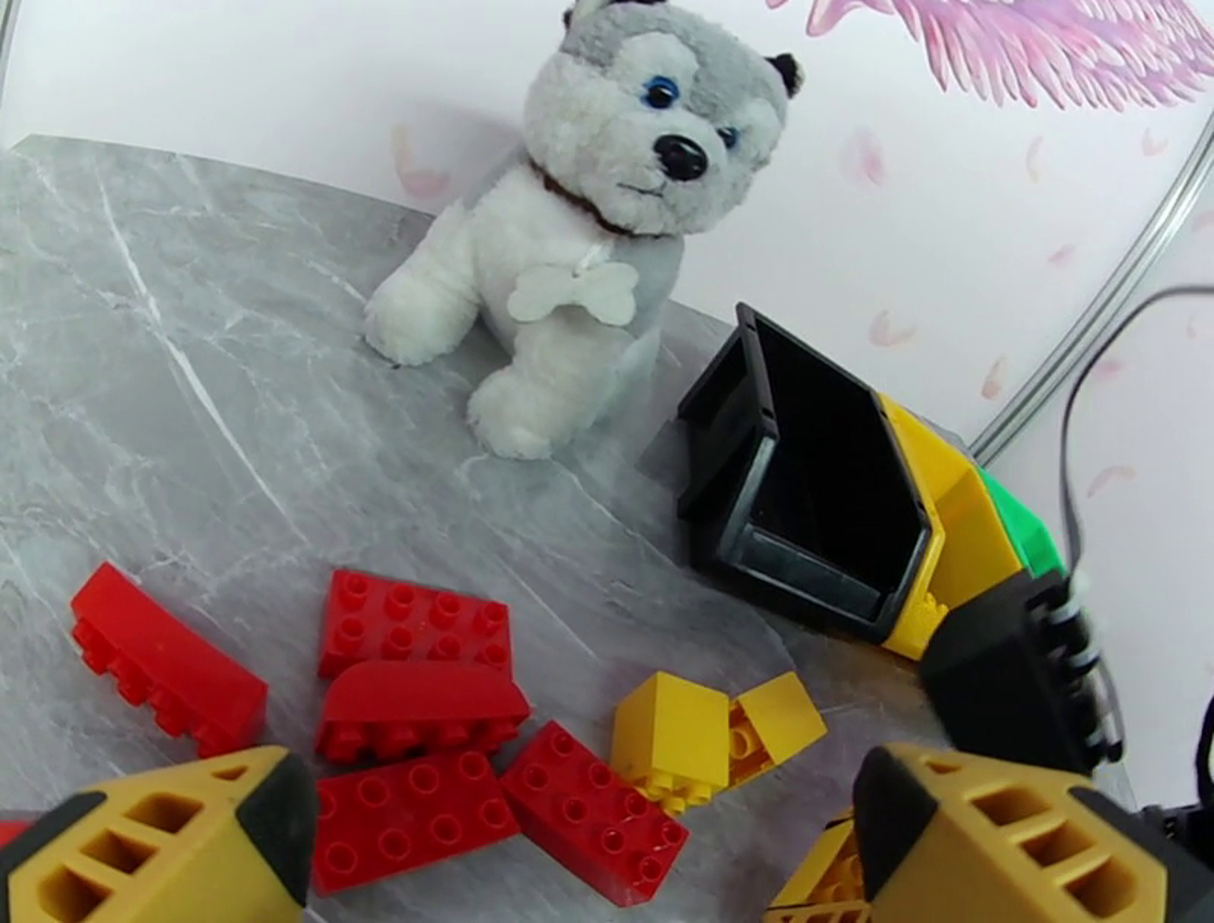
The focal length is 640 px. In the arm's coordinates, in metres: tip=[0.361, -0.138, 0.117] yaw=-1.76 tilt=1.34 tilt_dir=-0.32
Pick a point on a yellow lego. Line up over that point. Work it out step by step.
Yellow lego: pixel (673, 726)
Spot straight below the gripper: (422, 881)
Offset right in the picture ≈ 0.072 m
Offset up in the picture ≈ 0.059 m
Picture right, in the arm's axes = (cos(yaw), sin(yaw)) = (cos(-1.76), sin(-1.76)) = (-0.188, -0.982)
Picture up, in the arm's axes = (-sin(yaw), cos(yaw)) = (0.982, -0.188)
Move = offset right × picture right + offset up × picture up = 0.072 × (-0.188, -0.982) + 0.059 × (0.982, -0.188) = (0.044, -0.082) m
New position = tip + move = (0.361, -0.138) + (0.044, -0.082) = (0.405, -0.220) m
Distance to move = √(0.044² + (-0.082)²) = 0.093 m
Already lined up (within 0.02 m)? 0.093 ≥ 0.02, so no
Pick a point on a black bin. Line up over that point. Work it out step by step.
Black bin: pixel (803, 510)
Spot straight below the gripper: (422, 881)
Offset right in the picture ≈ 0.214 m
Offset up in the picture ≈ 0.246 m
Picture right, in the arm's axes = (cos(yaw), sin(yaw)) = (cos(-1.76), sin(-1.76)) = (-0.188, -0.982)
Picture up, in the arm's axes = (-sin(yaw), cos(yaw)) = (0.982, -0.188)
Move = offset right × picture right + offset up × picture up = 0.214 × (-0.188, -0.982) + 0.246 × (0.982, -0.188) = (0.201, -0.256) m
New position = tip + move = (0.361, -0.138) + (0.201, -0.256) = (0.562, -0.394) m
Distance to move = √(0.201² + (-0.256)²) = 0.325 m
Already lined up (within 0.02 m)? 0.325 ≥ 0.02, so no
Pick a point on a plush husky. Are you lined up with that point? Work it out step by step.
Plush husky: pixel (654, 113)
Spot straight below the gripper: (422, 881)
Offset right in the picture ≈ -0.005 m (measured in the arm's xy plane; from this camera angle, the point appears right of the landing spot)
Offset up in the picture ≈ 0.211 m
Picture right, in the arm's axes = (cos(yaw), sin(yaw)) = (cos(-1.76), sin(-1.76)) = (-0.188, -0.982)
Picture up, in the arm's axes = (-sin(yaw), cos(yaw)) = (0.982, -0.188)
Move = offset right × picture right + offset up × picture up = -0.005 × (-0.188, -0.982) + 0.211 × (0.982, -0.188) = (0.208, -0.035) m
New position = tip + move = (0.361, -0.138) + (0.208, -0.035) = (0.569, -0.173) m
Distance to move = √(0.208² + (-0.035)²) = 0.211 m
Lined up (within 0.02 m)? 0.211 ≥ 0.02, so no
